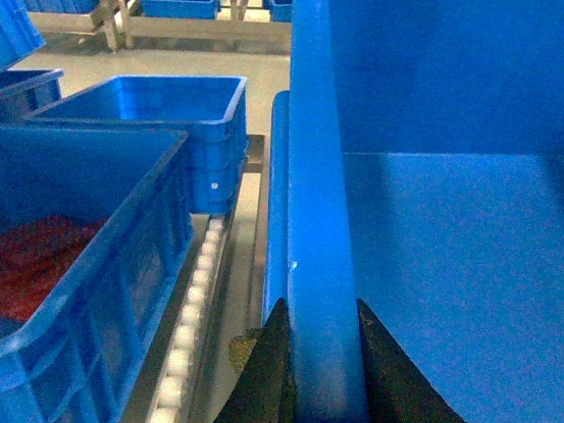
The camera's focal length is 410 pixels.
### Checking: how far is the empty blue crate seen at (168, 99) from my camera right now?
The depth is 100.8 centimetres.

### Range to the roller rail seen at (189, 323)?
Maybe 48.5 centimetres.

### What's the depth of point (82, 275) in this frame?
About 28.2 centimetres.

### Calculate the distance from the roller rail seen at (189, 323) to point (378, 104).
Roughly 33.6 centimetres.

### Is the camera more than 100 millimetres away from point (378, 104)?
yes

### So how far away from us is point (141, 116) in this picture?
Looks like 102.0 centimetres.

